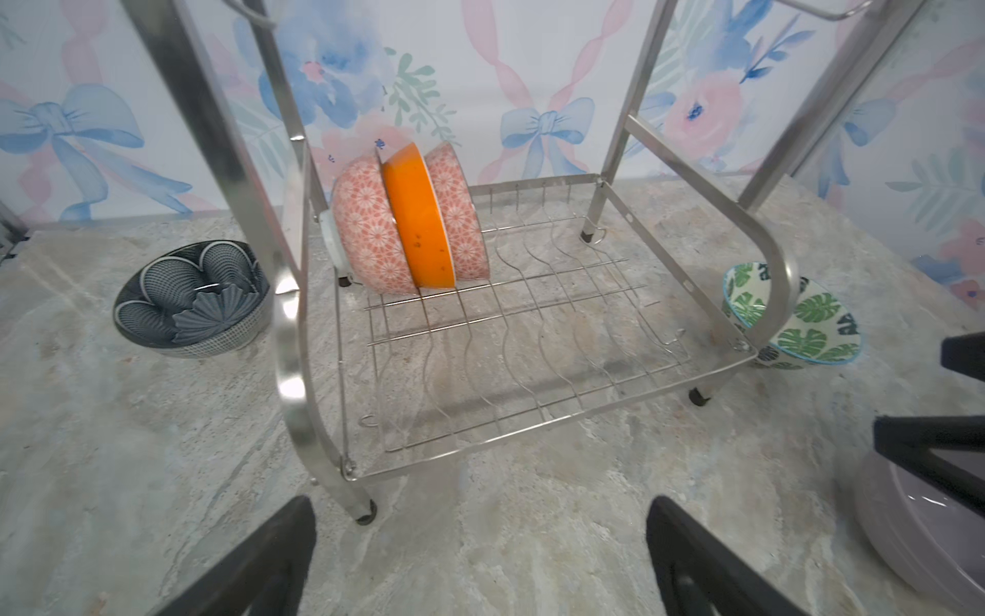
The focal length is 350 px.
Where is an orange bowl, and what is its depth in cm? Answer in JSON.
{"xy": [405, 172], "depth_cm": 25.4}
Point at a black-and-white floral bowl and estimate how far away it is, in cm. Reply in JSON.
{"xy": [193, 306], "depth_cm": 32.7}
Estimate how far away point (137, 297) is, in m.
0.292
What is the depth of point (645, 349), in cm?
36.3
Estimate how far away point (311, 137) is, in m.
0.442
